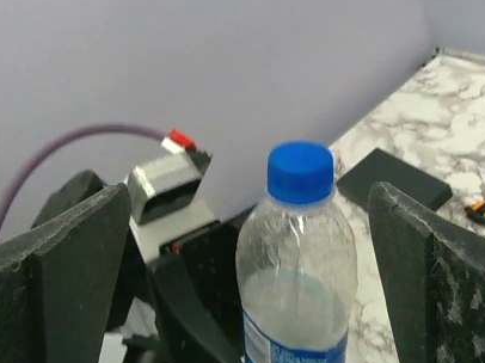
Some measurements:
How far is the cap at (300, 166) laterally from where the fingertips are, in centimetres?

Right 2.1 centimetres

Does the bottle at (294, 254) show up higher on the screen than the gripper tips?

No

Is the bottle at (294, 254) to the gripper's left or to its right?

Right

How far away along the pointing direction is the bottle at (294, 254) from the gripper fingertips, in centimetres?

1.4 centimetres

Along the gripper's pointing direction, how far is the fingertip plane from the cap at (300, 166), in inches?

1.5 inches

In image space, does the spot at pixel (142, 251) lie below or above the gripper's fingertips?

Below

